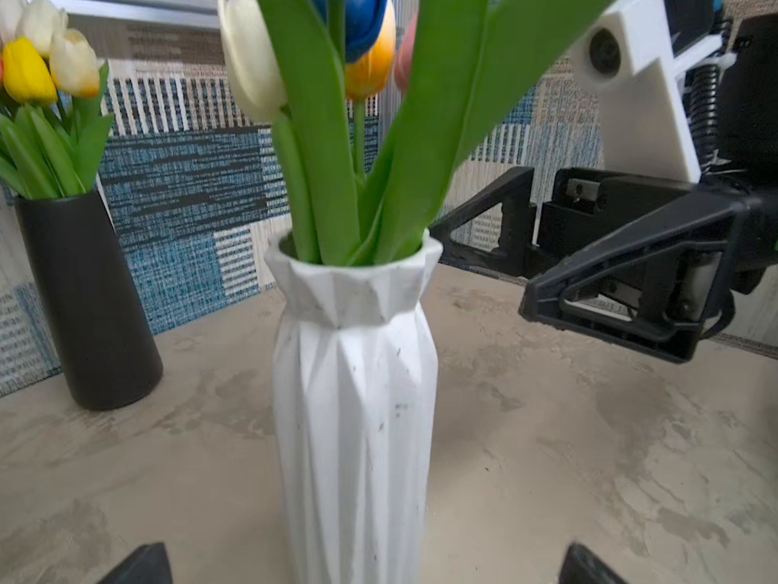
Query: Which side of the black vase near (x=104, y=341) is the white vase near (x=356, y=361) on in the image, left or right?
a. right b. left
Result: a
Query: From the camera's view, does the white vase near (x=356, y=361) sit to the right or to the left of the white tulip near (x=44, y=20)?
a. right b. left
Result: a
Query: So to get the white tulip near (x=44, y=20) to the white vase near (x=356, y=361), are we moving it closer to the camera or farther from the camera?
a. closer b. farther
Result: a
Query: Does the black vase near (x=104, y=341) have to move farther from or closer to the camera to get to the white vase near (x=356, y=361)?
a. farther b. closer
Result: b
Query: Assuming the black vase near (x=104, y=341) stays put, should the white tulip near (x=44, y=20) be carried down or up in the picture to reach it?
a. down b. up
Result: a
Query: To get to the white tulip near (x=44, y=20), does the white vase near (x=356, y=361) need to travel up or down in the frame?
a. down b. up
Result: b
